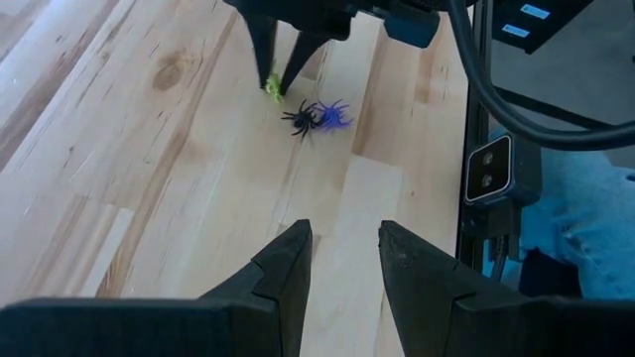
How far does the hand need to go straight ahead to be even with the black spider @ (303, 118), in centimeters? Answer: 17
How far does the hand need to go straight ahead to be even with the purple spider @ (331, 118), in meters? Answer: 0.17
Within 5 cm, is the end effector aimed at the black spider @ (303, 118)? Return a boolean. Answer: True
